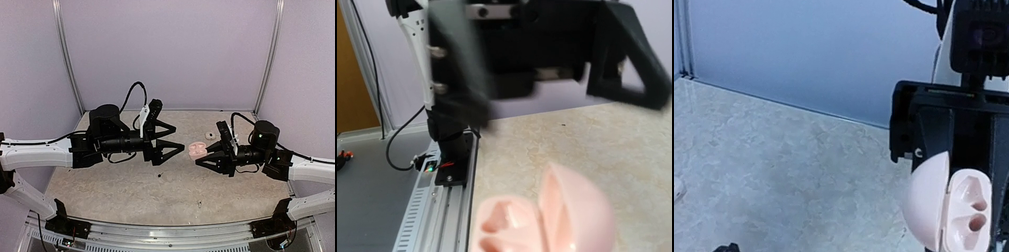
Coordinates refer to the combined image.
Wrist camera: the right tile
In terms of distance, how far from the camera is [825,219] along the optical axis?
48.4 centimetres

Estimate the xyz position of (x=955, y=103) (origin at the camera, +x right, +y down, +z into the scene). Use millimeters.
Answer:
(67, -13, 186)

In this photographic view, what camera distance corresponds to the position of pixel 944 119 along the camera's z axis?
17.8cm

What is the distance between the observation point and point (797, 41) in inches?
28.41

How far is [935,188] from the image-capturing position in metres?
0.139

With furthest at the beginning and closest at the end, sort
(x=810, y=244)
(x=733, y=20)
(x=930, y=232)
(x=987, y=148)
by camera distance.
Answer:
1. (x=733, y=20)
2. (x=810, y=244)
3. (x=987, y=148)
4. (x=930, y=232)

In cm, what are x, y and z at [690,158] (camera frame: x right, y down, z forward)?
(-27.2, 6.2, 55.4)

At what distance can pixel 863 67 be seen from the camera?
0.711 metres

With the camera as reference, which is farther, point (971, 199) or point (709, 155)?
point (709, 155)

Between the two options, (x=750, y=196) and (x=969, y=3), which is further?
(x=750, y=196)

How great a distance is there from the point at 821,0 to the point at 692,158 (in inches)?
15.92

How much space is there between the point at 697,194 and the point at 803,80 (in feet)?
1.248

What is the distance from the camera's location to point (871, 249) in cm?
44.5

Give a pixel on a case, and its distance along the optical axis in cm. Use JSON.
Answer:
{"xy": [966, 217], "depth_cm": 13.1}

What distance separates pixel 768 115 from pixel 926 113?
542mm

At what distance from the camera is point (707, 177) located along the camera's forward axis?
52.3cm

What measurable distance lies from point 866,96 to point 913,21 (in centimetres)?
20.5

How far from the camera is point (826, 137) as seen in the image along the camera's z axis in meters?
0.644
